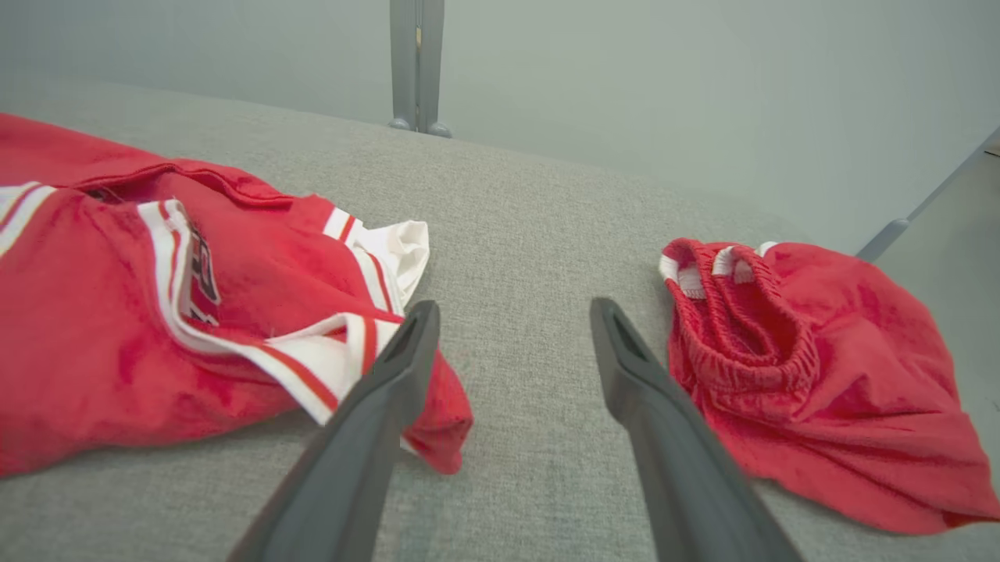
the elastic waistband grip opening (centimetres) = 5.1
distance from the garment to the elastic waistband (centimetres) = 24.8
